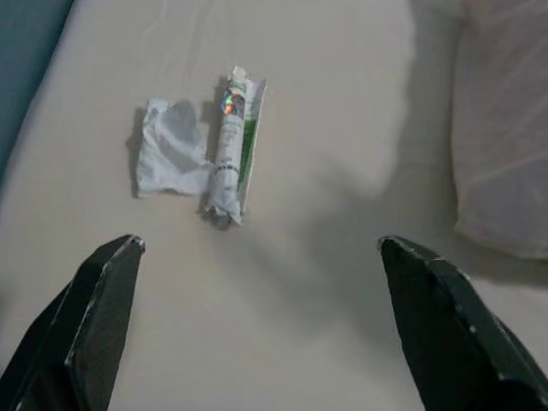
1. What's the grasp width for the crumpled white wrapper?
Around 2.0in
2. Measure how far the crumpled white wrapper and the squeezed green-and-white tube are from each other.
Around 2.1in
3. depth from camera for the crumpled white wrapper
Around 12.9in
